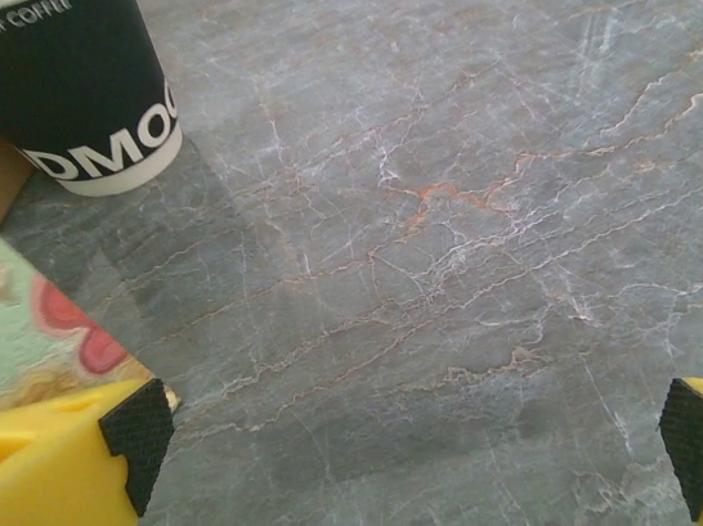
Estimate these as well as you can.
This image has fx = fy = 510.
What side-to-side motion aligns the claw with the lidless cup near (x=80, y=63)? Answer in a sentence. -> It comes to 4.8 in to the left.
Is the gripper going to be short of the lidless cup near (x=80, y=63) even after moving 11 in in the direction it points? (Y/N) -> N
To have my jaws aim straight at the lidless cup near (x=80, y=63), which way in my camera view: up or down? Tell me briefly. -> Looks like up.
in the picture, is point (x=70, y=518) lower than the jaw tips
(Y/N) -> Y.
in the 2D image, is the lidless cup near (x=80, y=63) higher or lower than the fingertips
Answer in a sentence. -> In the 2D image, the lidless cup near (x=80, y=63) appears higher than the fingertips.
